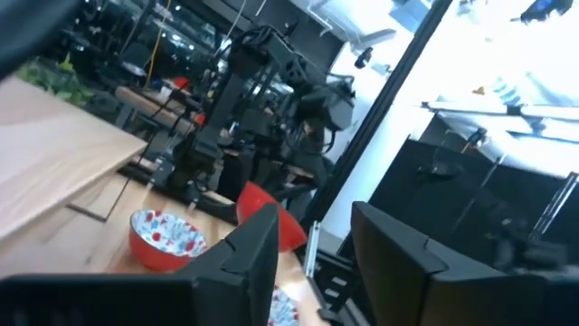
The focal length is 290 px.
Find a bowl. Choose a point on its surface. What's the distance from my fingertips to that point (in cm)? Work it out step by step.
Where the fingertips would meet: pixel (318, 217), depth ≈ 11.0 cm
Bowl: pixel (167, 254), depth ≈ 39.2 cm
Forward = object depth − fingertip depth = 39.2 − 11.0 = 28.2 cm
Right of the fingertips ≈ -17.6 cm
Down from the fingertips ≈ 9.9 cm
Total distance = √(forward² + right² + down²) = √(28.2² + (-17.6)² + 9.9²) = 34.7 cm
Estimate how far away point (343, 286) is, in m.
0.880
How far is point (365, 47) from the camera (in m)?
4.039
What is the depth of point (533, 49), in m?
2.446
